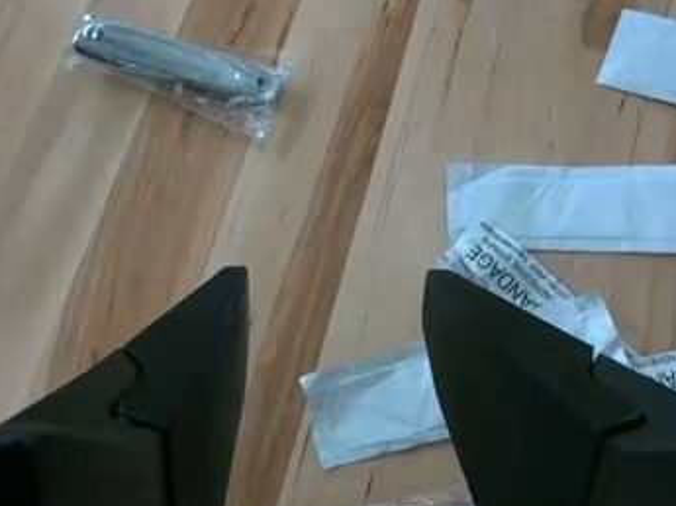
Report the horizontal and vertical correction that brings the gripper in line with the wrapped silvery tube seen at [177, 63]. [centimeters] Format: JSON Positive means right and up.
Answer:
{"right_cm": -4.8, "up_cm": 2.3}
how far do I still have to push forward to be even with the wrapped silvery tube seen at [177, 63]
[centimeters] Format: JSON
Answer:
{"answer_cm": 13.4}
